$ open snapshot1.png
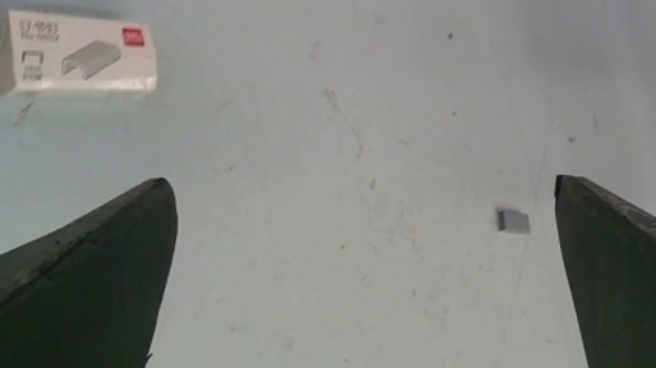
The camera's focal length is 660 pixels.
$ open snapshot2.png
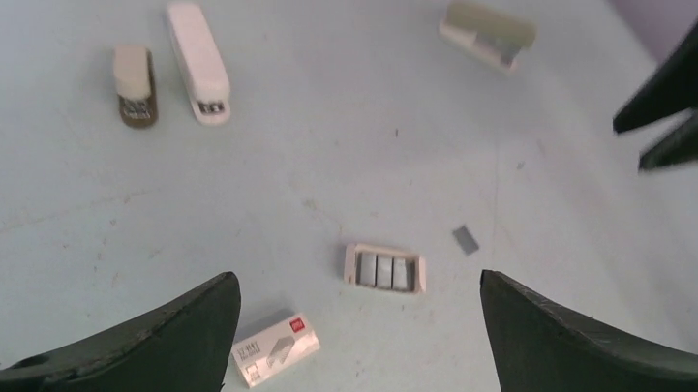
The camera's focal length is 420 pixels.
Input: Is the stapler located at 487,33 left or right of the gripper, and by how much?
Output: 144 millimetres to the right
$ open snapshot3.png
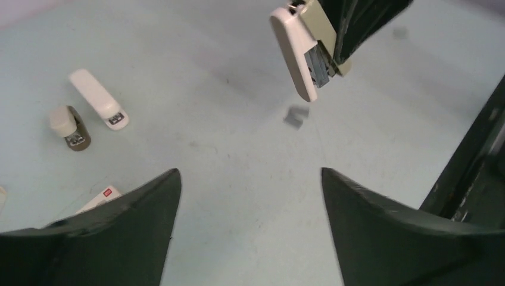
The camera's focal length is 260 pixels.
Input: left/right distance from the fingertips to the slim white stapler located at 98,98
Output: 200 millimetres to the left
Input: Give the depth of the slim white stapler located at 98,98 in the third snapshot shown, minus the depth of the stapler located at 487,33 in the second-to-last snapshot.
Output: -144 millimetres
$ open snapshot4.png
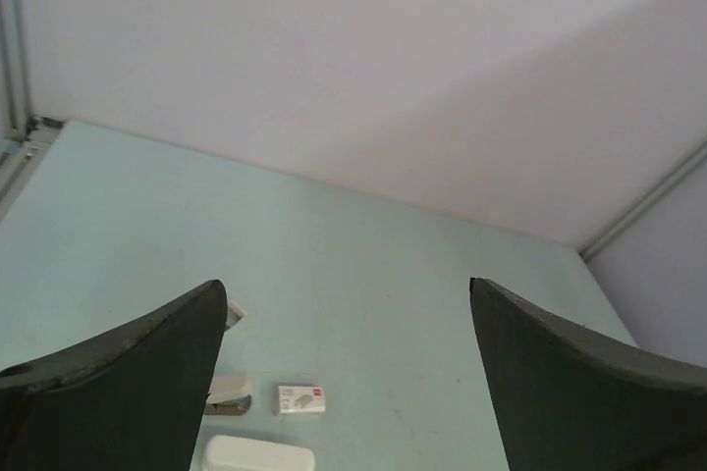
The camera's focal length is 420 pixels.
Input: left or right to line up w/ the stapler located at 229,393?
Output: Left
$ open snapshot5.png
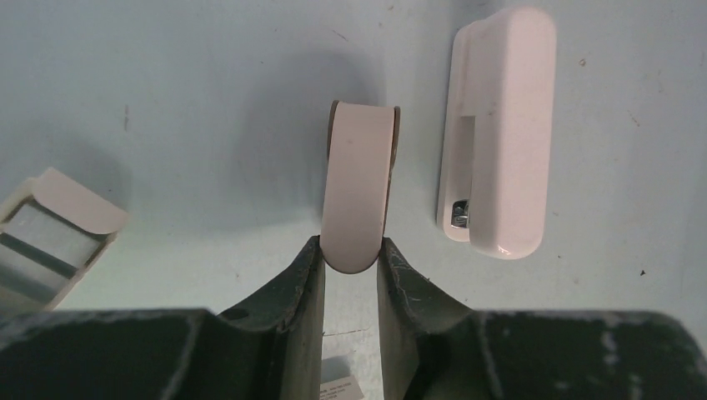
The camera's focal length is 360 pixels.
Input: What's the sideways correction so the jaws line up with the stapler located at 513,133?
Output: 64 millimetres to the right
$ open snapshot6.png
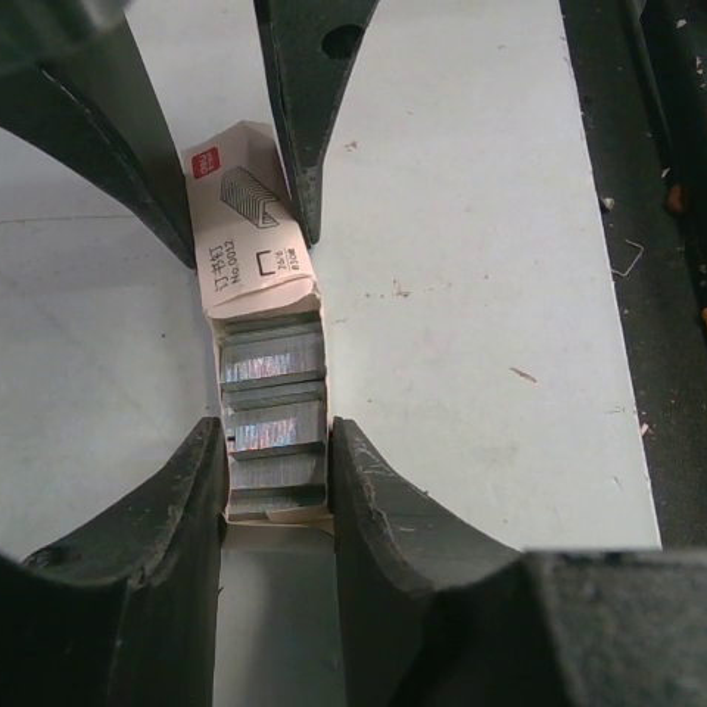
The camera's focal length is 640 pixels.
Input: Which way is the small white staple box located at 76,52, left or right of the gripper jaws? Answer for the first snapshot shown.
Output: Left
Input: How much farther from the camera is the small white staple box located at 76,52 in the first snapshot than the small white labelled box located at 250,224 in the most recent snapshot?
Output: 82 millimetres
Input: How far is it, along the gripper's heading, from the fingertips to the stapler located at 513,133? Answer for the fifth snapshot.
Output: About 29 millimetres
